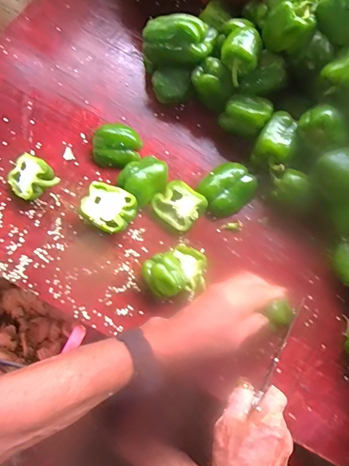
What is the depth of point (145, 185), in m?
0.56
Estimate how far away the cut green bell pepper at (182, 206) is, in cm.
57.2
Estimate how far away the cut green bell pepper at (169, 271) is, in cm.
53.6
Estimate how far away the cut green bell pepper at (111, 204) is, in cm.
56.7
